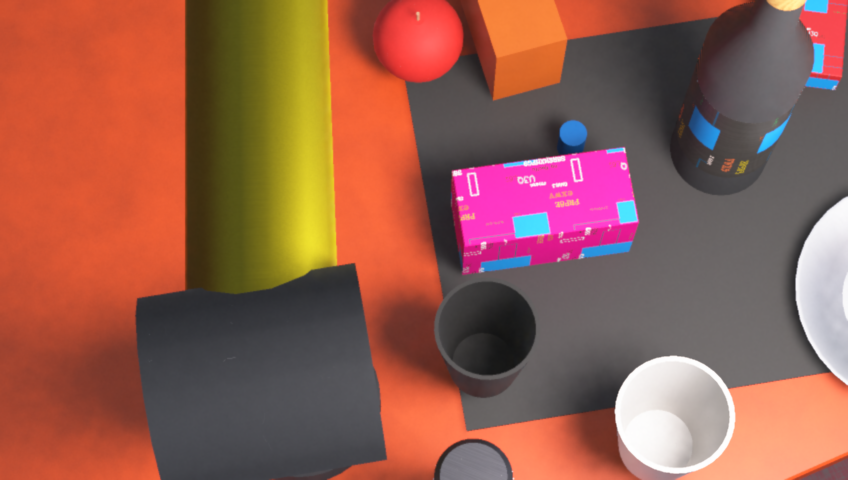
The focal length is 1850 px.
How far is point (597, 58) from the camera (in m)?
1.47
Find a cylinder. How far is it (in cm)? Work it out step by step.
Pixel: (571, 138)
Edge pixels: (572, 121), (572, 153)
Apparent span = 153 - 121 = 32 px
True span ≈ 2.5 cm
Depth = focal length · true span / apparent span = 1850 · 2.5 / 32 = 144.5 cm
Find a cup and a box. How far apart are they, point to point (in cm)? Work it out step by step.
Cup: at (486, 334), depth ≈ 139.4 cm
Box: at (543, 210), depth ≈ 135.4 cm
Gap across the image ≈ 10.1 cm
Depth gap = 139.4 - 135.4 = 4.0 cm
Total distance = √(gap across the image² + depth gap²) = √(10.1² + 4.0²) = 10.9 cm
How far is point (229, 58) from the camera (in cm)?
84.5
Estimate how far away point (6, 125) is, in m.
1.46
